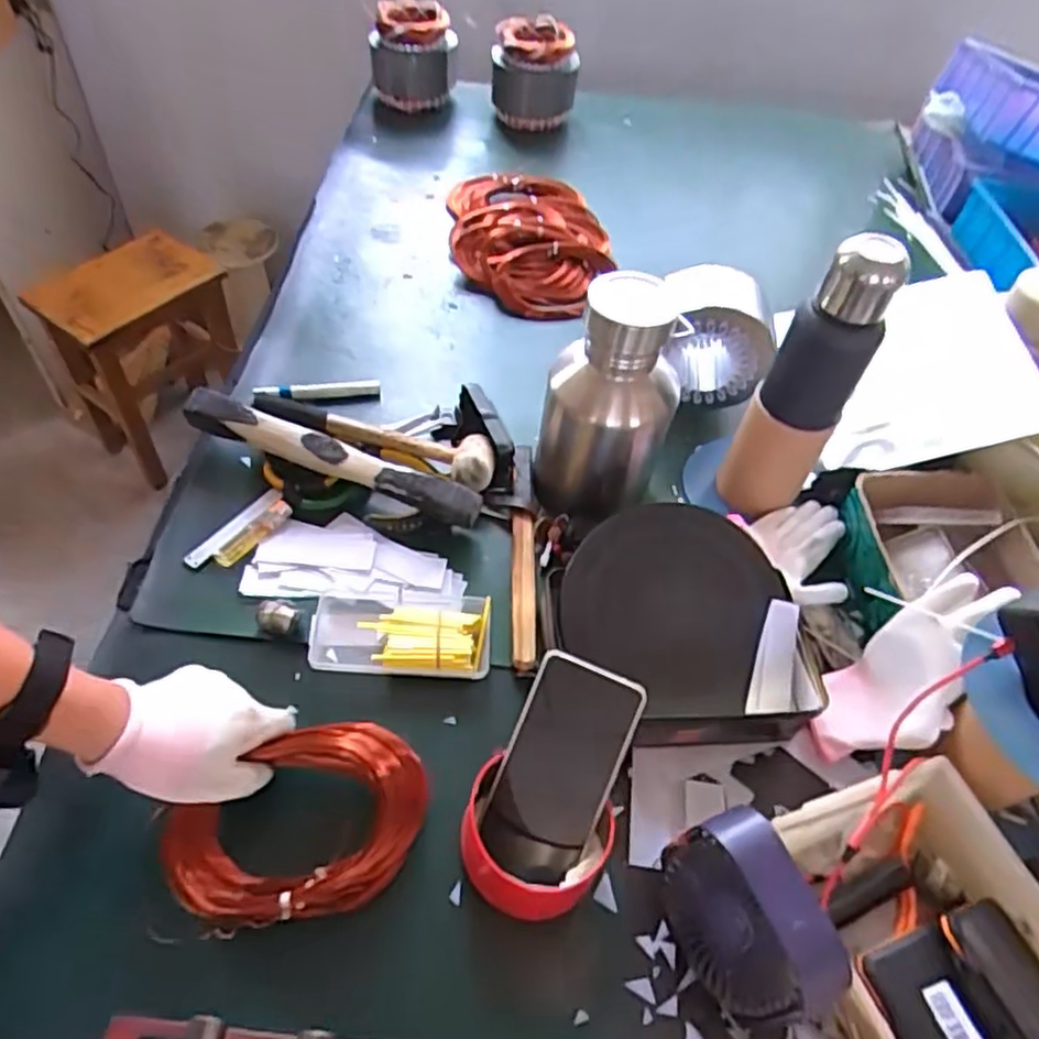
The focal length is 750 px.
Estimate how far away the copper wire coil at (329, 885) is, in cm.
54.7
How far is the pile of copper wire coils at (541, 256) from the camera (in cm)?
104.3
